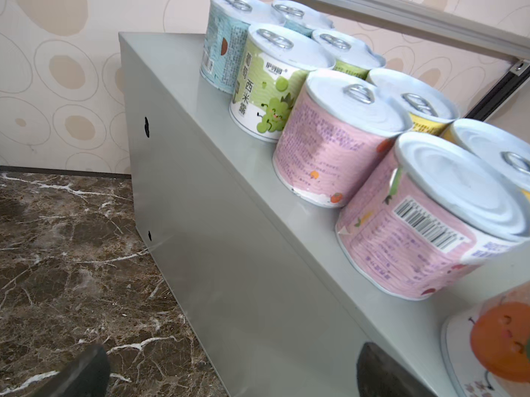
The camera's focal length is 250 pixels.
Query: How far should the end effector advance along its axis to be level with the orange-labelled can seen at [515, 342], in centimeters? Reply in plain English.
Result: The remaining forward travel before the fingers are even with the orange-labelled can seen at [515, 342] is 1.0 cm.
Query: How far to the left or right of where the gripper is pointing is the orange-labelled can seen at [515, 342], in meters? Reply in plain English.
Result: The sideways correction needed to align the end effector with the orange-labelled can seen at [515, 342] is 0.123 m to the right.
